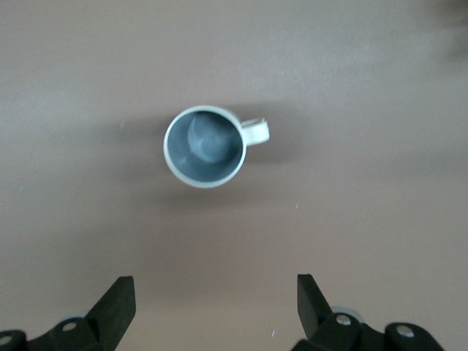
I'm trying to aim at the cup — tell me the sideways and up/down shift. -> 0.025 m to the left; 0.084 m up.
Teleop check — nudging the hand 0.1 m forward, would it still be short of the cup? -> Yes.
